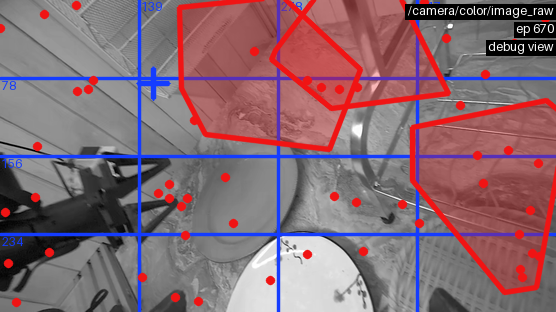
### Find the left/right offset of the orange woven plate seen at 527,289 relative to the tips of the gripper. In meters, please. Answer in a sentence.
It comes to 0.189 metres to the right.

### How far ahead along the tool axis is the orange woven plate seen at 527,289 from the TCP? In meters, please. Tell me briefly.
Roughly 0.079 metres ahead of the tips.

